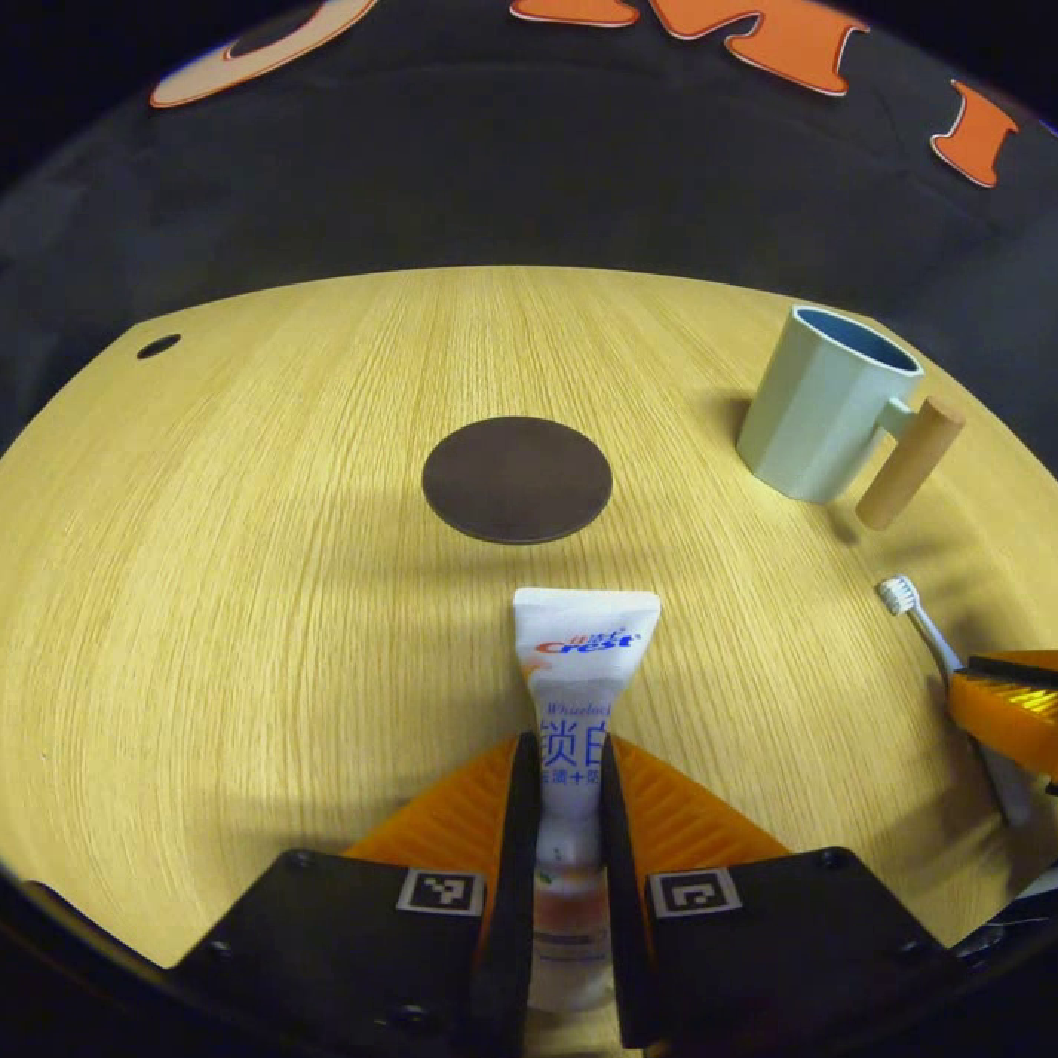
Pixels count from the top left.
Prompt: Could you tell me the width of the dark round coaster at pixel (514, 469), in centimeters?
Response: The dark round coaster at pixel (514, 469): about 9.2 centimeters.

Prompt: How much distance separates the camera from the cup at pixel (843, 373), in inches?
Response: 7.1 inches from the camera.

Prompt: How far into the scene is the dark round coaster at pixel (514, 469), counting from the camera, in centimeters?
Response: I'd say 22.8 centimeters.

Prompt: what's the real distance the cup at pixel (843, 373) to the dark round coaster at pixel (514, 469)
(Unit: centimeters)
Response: Around 16.9 centimeters, point to point.

